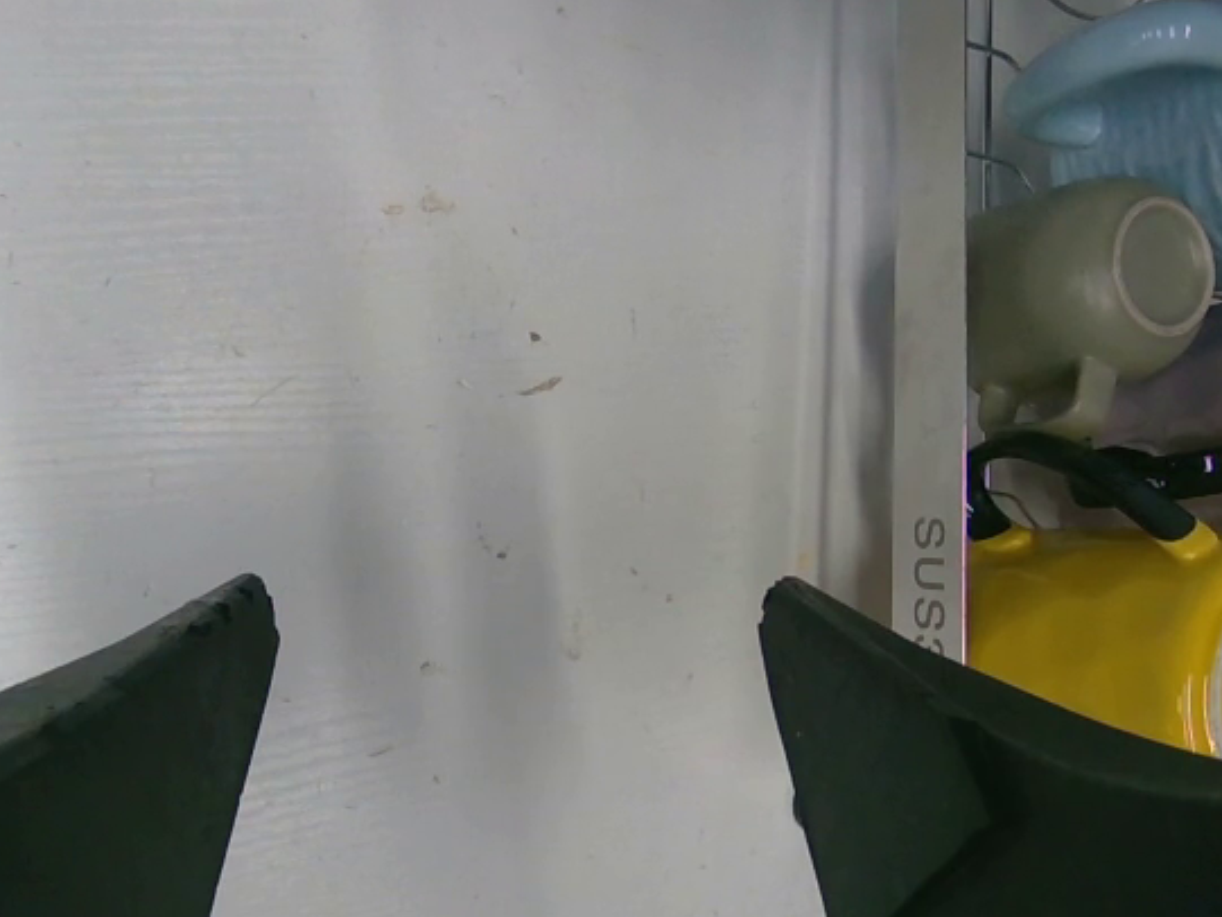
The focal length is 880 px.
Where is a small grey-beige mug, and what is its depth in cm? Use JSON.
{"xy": [1089, 276], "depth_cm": 24.3}
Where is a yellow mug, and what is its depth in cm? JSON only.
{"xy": [1119, 626], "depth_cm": 21.8}
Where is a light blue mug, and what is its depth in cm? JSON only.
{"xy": [1139, 95], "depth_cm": 26.5}
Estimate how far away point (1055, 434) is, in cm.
25.1
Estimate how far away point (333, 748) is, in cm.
27.0
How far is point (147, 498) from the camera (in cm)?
25.3
